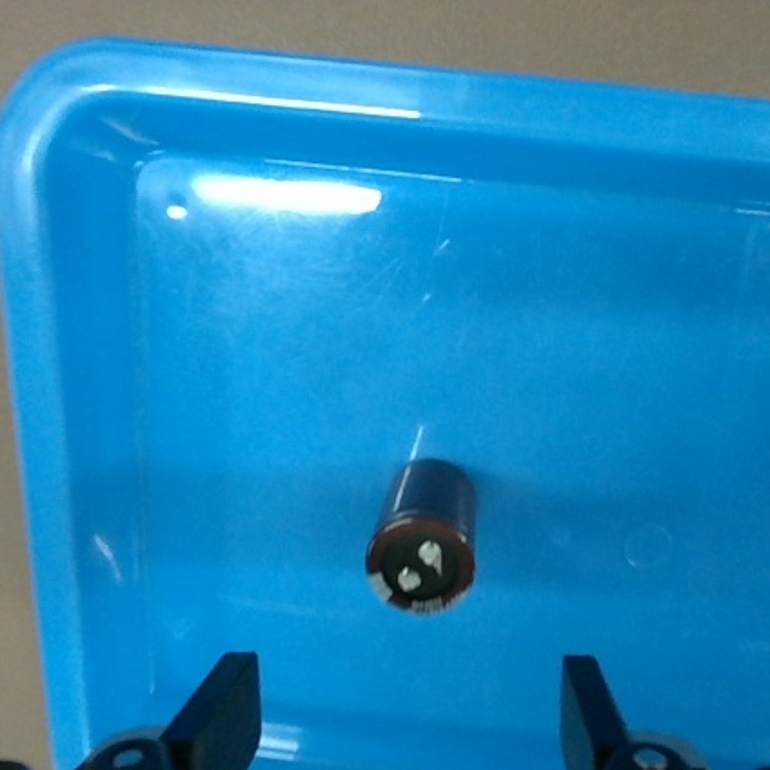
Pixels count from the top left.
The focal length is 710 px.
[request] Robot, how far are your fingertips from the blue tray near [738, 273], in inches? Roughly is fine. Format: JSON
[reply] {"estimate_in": 6}
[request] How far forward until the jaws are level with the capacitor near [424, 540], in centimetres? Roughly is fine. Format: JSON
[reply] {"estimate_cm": 3}
